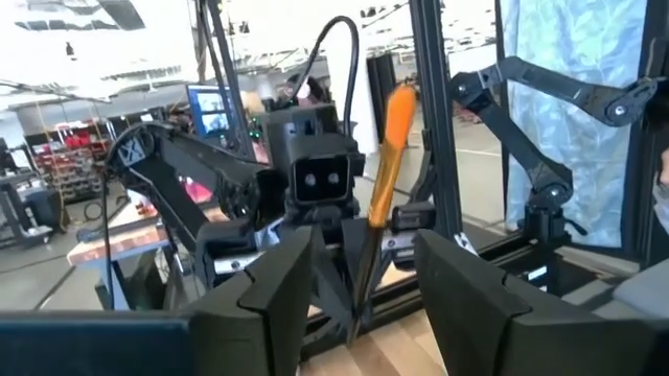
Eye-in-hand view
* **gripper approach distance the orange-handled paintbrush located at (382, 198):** 0.020 meters
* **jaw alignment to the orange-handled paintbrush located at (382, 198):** 0.006 meters right, 0.010 meters up
